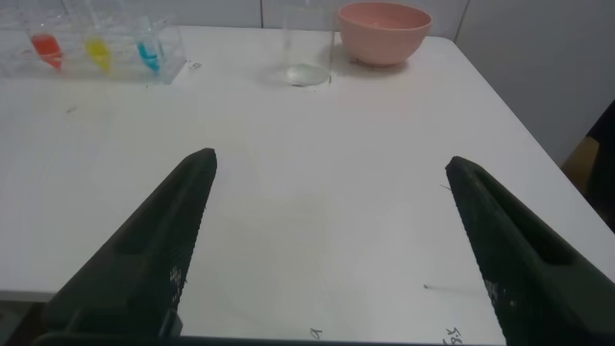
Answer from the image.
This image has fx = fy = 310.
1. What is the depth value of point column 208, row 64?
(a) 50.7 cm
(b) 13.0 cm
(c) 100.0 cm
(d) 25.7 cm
a
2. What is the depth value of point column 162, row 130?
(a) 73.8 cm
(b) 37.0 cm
b
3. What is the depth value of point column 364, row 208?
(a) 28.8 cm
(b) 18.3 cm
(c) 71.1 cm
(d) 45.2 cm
a
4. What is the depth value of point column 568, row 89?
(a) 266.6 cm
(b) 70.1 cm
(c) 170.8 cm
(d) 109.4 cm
b
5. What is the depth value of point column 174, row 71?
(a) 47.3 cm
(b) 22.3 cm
a
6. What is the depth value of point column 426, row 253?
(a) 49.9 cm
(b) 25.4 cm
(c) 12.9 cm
b
